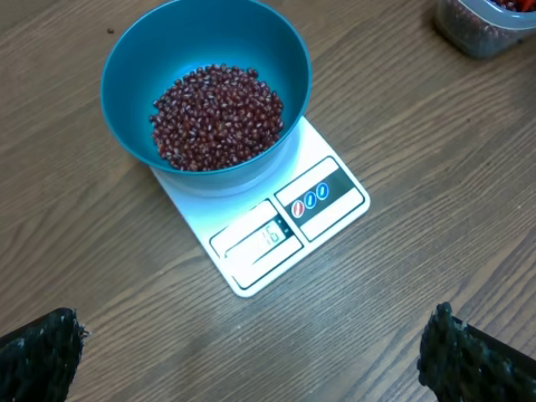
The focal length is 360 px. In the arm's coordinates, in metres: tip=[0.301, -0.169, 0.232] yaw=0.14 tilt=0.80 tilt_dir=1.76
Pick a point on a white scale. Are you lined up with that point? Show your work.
White scale: at (261, 221)
Where the gripper would land, going straight down: (268, 332)
Error right in the image ~ -0.006 m
Error up in the image ~ 0.096 m
Image right, in the arm's axes = (cos(yaw), sin(yaw)) = (cos(0.14), sin(0.14)) = (0.990, 0.140)
Image up, in the arm's axes = (-sin(yaw), cos(yaw)) = (-0.140, 0.990)
Move = error right * image right + error up * image up = -0.006 * (0.990, 0.140) + 0.096 * (-0.140, 0.990) = (-0.019, 0.094) m
Target = tip + move = (0.301, -0.169) + (-0.019, 0.094) = (0.282, -0.075) m
Length of the move = sqrt((-0.019)**2 + 0.094**2) = 0.096 m
Lined up (within 0.02 m)? 0.096 >= 0.02, so no
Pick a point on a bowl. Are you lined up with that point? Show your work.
Bowl: at (194, 34)
Where the gripper would land, going straight down: (268, 332)
Error right in the image ~ -0.068 m
Error up in the image ~ 0.261 m
Image right, in the arm's axes = (cos(yaw), sin(yaw)) = (cos(0.14), sin(0.14)) = (0.990, 0.140)
Image up, in the arm's axes = (-sin(yaw), cos(yaw)) = (-0.140, 0.990)
Move = error right * image right + error up * image up = -0.068 * (0.990, 0.140) + 0.261 * (-0.140, 0.990) = (-0.104, 0.249) m
Target = tip + move = (0.301, -0.169) + (-0.104, 0.249) = (0.197, 0.080) m
Length of the move = sqrt((-0.104)**2 + 0.249**2) = 0.270 m
Lined up (within 0.02 m)? 0.270 >= 0.02, so no
